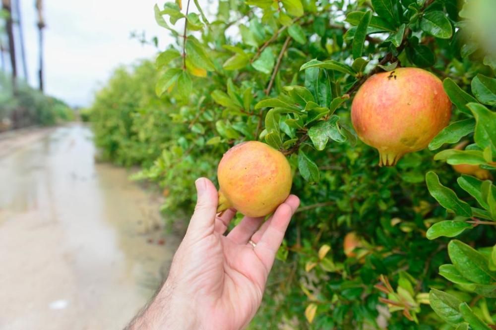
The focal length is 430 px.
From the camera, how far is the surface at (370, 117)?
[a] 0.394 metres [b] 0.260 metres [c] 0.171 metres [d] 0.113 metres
[a] 0.394 metres

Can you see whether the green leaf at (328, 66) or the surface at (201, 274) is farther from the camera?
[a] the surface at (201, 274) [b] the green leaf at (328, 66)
[a] the surface at (201, 274)

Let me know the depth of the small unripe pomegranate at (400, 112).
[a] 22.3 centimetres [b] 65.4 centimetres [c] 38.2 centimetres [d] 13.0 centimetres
[c] 38.2 centimetres

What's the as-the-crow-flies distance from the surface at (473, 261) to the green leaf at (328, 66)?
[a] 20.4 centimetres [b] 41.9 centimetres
[a] 20.4 centimetres

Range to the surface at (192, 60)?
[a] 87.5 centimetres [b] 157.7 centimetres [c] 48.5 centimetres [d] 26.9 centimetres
[c] 48.5 centimetres

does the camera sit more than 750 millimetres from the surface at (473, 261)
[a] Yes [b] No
[b] No

